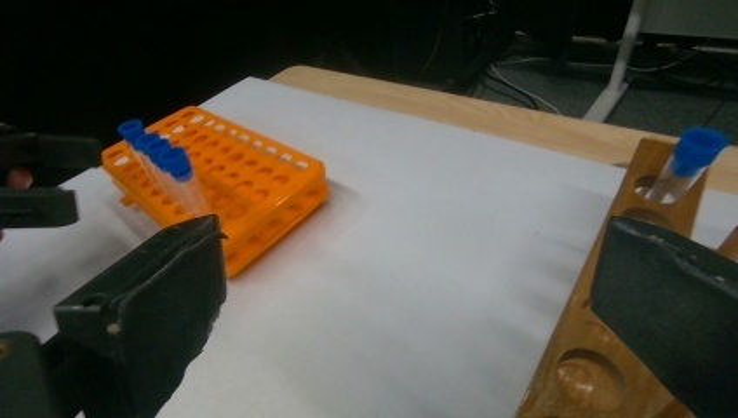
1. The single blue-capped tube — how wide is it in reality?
Looks like 15 mm.
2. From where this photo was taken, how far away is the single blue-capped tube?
That's 176 mm.
